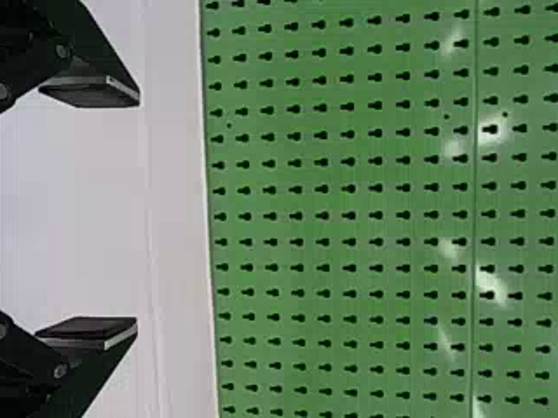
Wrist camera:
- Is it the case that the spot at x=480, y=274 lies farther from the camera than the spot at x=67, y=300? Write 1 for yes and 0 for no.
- 1
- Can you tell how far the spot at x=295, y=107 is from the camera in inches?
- 27.7 in.
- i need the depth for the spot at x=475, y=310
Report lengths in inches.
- 25.7 in.
